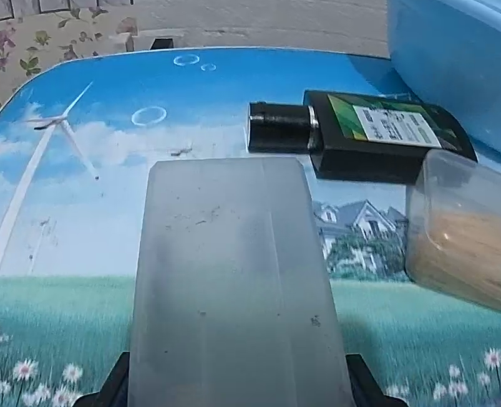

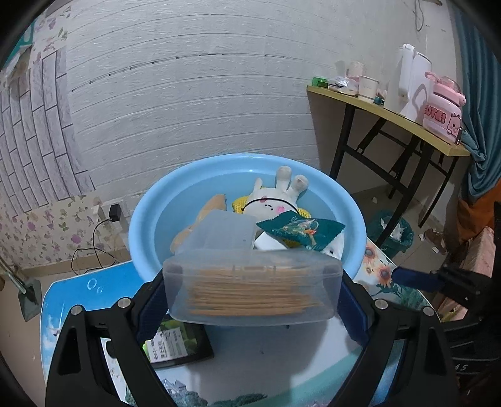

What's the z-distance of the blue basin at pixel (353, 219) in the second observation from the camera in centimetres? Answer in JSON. {"value_cm": 18.8}
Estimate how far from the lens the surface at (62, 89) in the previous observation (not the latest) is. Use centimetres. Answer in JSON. {"value_cm": 25.3}
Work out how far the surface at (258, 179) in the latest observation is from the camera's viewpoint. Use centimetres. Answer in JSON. {"value_cm": 29.5}
